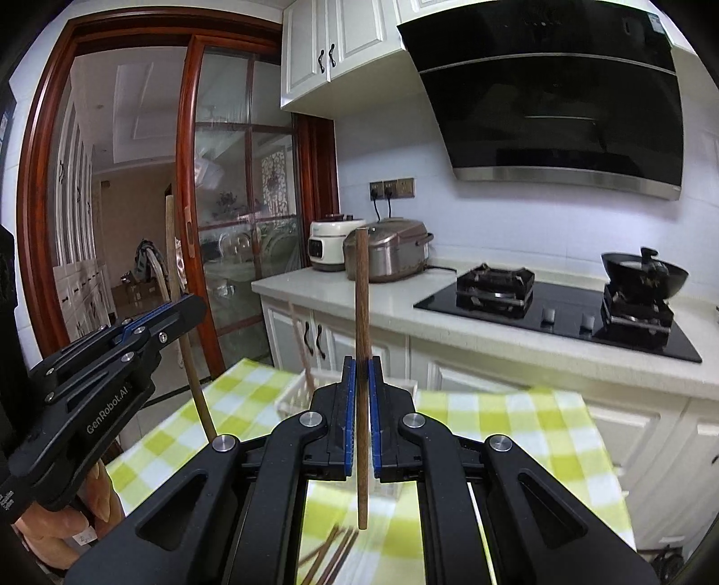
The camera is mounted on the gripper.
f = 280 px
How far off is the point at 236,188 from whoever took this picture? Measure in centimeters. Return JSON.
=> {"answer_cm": 118.1}
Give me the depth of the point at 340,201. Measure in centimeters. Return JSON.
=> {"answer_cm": 149.8}
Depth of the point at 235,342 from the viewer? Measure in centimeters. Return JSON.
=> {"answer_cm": 130.8}
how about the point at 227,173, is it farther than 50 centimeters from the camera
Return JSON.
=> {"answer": true}
